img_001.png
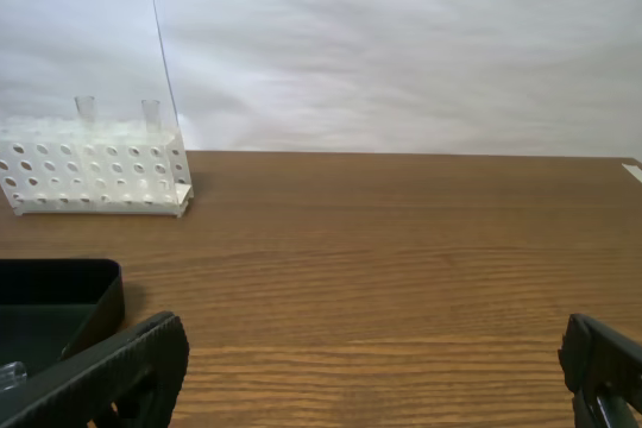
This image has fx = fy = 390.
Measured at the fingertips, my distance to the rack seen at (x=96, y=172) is 44.2 cm.
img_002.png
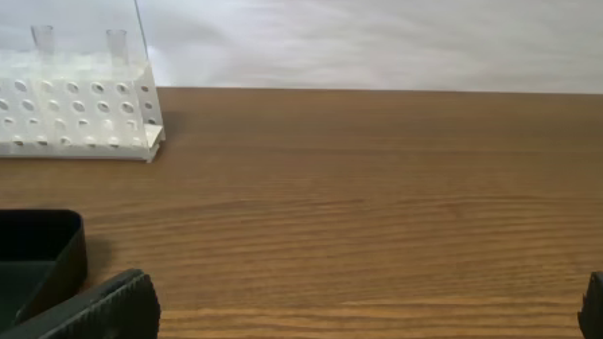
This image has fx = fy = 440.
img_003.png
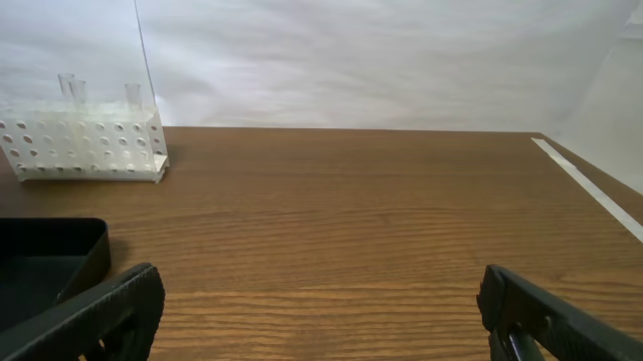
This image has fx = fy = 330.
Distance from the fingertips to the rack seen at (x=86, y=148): 44.4 cm.
